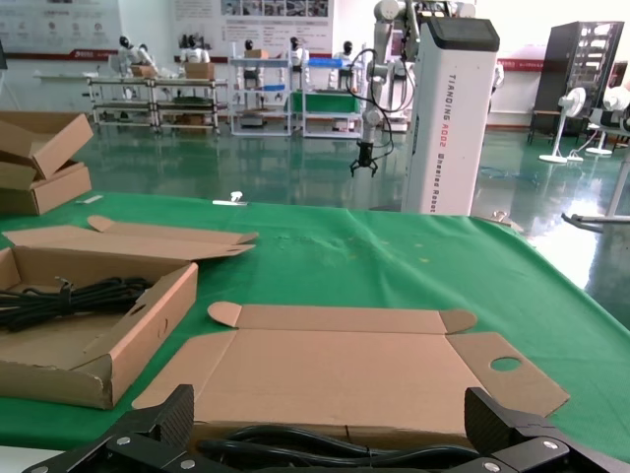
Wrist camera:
Question: How far from the spot at pixel (254, 349) is the spot at pixel (606, 380)? (Unit: cm)
Answer: 33.1

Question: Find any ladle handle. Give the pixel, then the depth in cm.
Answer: not in this picture

Question: Can you tell me which is farther away, the spot at pixel (231, 369) or the spot at pixel (40, 77)?
Answer: spot at pixel (40, 77)

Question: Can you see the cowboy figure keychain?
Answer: no

Question: Where in the image do you see a green cloth, and how far from the camera (in cm)?
Answer: (394, 267), 55.3 centimetres

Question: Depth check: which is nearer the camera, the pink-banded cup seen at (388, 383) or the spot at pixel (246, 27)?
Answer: pink-banded cup not visible

